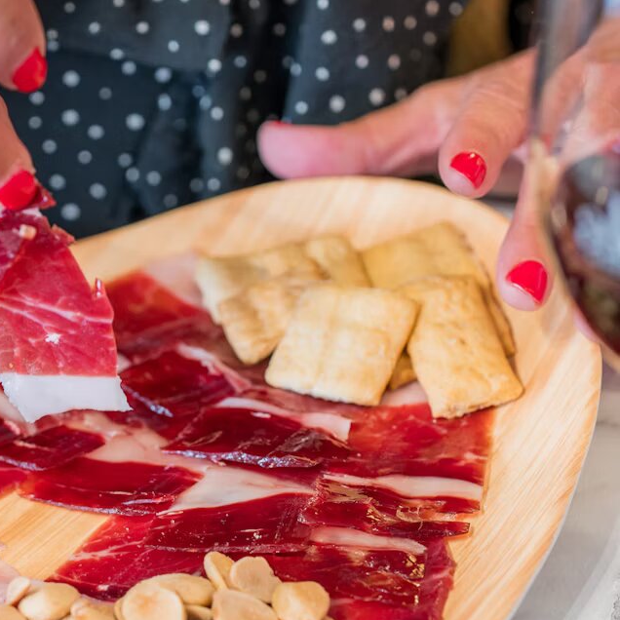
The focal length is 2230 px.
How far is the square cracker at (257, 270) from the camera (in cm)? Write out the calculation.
Endpoints: (199, 293), (306, 248)
Physical span ≈ 4.2 cm
Span in the image = √((306 - 199)² + (293 - 248)²) = 116 px
Depth = focal length · physical span / span in the image = 2230 · 4.2 / 116 = 80.7 cm
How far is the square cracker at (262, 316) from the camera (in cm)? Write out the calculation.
Endpoints: (223, 331), (319, 281)
Physical span ≈ 3.8 cm
Span in the image = √((319 - 223)² + (331 - 281)²) = 108 px
Depth = focal length · physical span / span in the image = 2230 · 3.8 / 108 = 78.5 cm
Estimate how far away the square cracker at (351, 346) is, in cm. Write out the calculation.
Endpoints: (367, 288), (323, 399)
Physical span ≈ 4.1 cm
Span in the image = √((367 - 323)² + (399 - 288)²) = 119 px
Depth = focal length · physical span / span in the image = 2230 · 4.1 / 119 = 76.8 cm
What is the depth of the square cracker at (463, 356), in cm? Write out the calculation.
Endpoints: (423, 280), (479, 410)
Physical span ≈ 4.7 cm
Span in the image = √((479 - 423)² + (410 - 280)²) = 142 px
Depth = focal length · physical span / span in the image = 2230 · 4.7 / 142 = 73.8 cm
